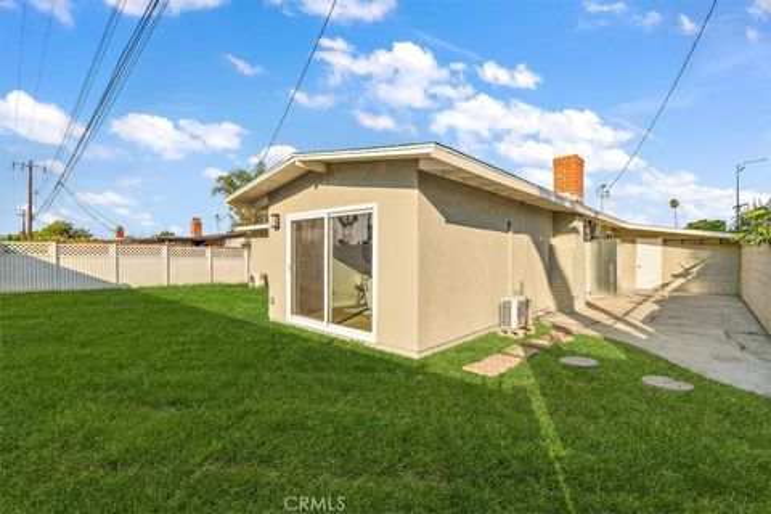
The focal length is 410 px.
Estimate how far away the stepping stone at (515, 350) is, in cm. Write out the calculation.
Edge pixels: (504, 349), (529, 354)
Physical span ≈ 39.7 cm
Apparent span = √((529 - 504)² + (354 - 349)²) = 25 px
Depth = focal length · physical span / apparent span = 410 · 39.7 / 25 = 651.1 cm
